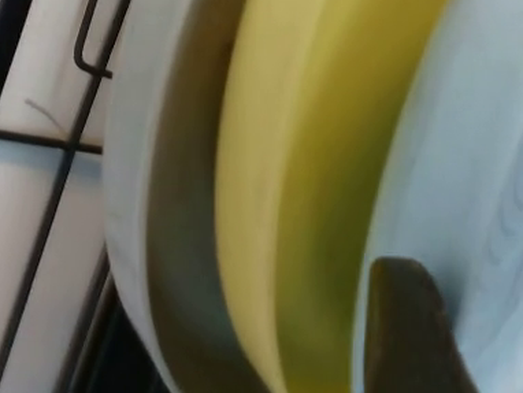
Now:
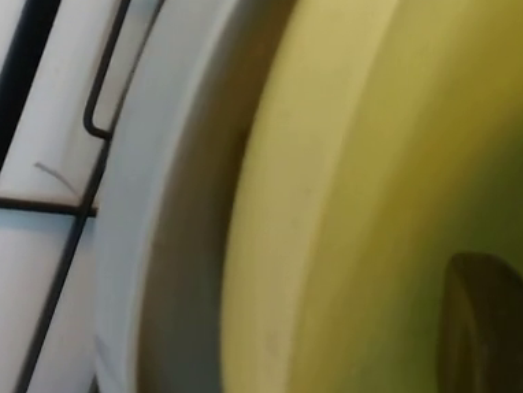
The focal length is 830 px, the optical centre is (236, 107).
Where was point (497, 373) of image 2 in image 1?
on the gripper
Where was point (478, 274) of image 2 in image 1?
on the gripper
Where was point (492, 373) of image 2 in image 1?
on the gripper
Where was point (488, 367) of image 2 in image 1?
on the gripper
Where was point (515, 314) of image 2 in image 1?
on the gripper
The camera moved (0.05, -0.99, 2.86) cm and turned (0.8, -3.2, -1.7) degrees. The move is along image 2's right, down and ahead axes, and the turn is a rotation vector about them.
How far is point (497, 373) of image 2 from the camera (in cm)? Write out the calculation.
Match in image 1: it moves with the camera, so can't triangulate
Depth ≈ 8.3 cm
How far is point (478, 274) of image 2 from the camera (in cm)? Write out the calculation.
Match in image 1: it moves with the camera, so can't triangulate
Depth ≈ 10.7 cm
